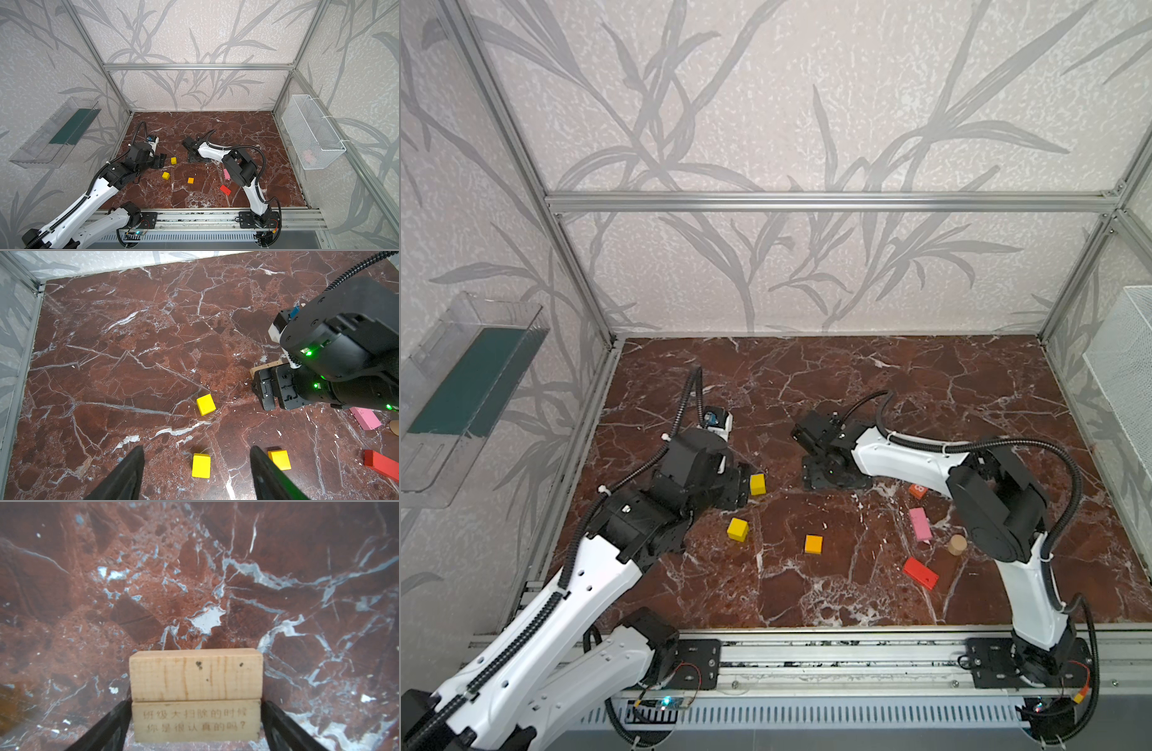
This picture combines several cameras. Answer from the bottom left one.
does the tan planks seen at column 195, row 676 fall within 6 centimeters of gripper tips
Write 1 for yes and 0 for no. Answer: 1
